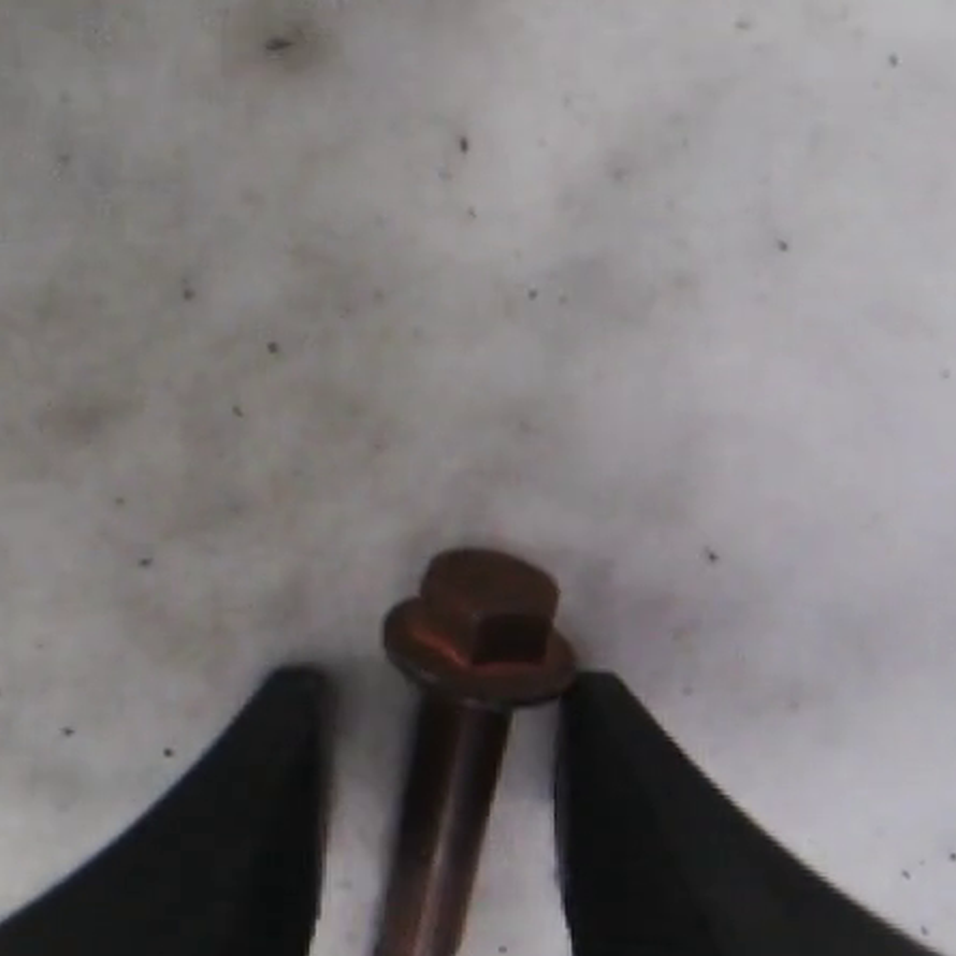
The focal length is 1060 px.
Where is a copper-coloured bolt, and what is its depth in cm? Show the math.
Location: (458, 791)
Edge pixels: (465, 927), (485, 550)
Span in the image = √((485 − 465)² + (927 − 550)²) = 378 px
Physical span ≈ 4.3 cm
Depth = focal length × physical span / span in the image = 1060 × 4.3 / 378 = 12.1 cm
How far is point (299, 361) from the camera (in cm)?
10.9
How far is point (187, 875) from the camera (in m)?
0.075
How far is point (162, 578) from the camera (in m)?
0.114
